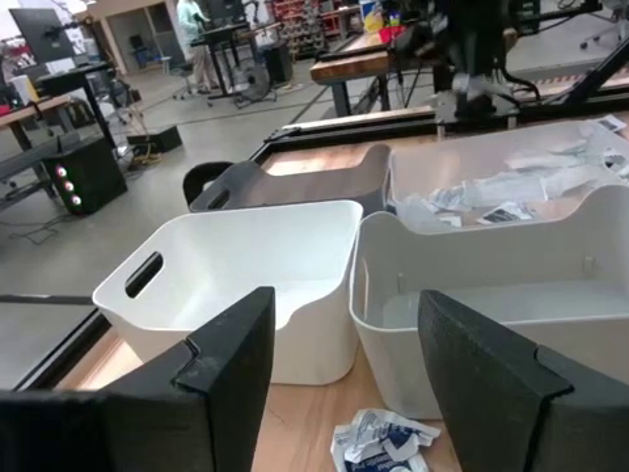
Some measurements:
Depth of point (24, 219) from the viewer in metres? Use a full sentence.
Point (24, 219) is at a depth of 3.71 metres.

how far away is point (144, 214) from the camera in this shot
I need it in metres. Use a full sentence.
Along the camera's viewing axis, point (144, 214) is 3.18 metres out.

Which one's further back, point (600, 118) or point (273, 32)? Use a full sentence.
Comparing point (600, 118) with point (273, 32), the object at greater depth is point (273, 32).

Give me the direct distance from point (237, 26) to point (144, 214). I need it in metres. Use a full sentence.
The actual distance between point (237, 26) and point (144, 214) is close to 2.35 metres.

